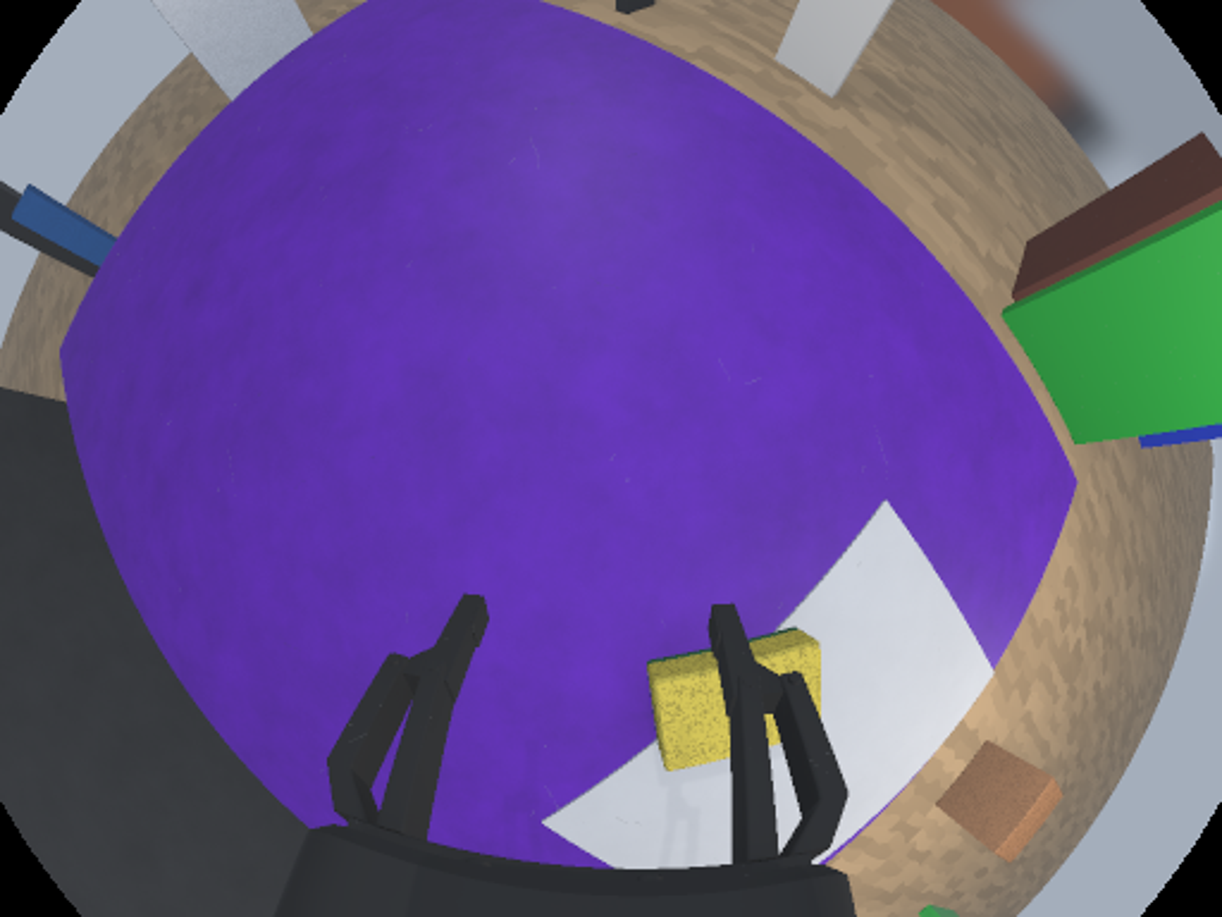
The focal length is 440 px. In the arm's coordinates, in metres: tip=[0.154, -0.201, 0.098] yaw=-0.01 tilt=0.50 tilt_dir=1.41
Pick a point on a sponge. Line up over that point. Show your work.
Sponge: pixel (700, 696)
Where the gripper would land: (594, 563)
Error right in the image ≈ 0.066 m
Error up in the image ≈ -0.078 m
Image right, in the arm's axes = (cos(yaw), sin(yaw)) = (cos(-0.01), sin(-0.01)) = (1.000, -0.010)
Image up, in the arm's axes = (-sin(yaw), cos(yaw)) = (0.010, 1.000)
Move = error right · image right + error up · image up = 0.066 · (1.000, -0.010) + (-0.078) · (0.010, 1.000) = (0.065, -0.079) m
Target = tip + move = (0.154, -0.201) + (0.065, -0.079) = (0.219, -0.280) m
Distance to move = √(0.065² + (-0.079)²) = 0.102 m
Already lined up (within 0.02 m)? 0.102 ≥ 0.02, so no
